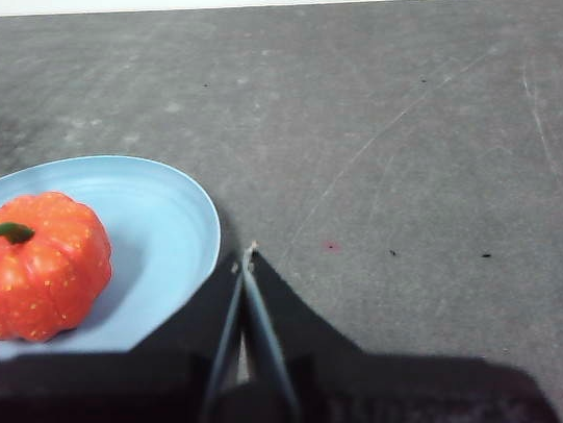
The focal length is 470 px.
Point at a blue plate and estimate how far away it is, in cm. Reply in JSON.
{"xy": [161, 226], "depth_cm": 31.7}
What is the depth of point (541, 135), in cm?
37.6
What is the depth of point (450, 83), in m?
0.46
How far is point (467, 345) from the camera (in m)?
0.23
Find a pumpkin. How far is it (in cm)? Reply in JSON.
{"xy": [27, 264], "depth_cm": 22.5}
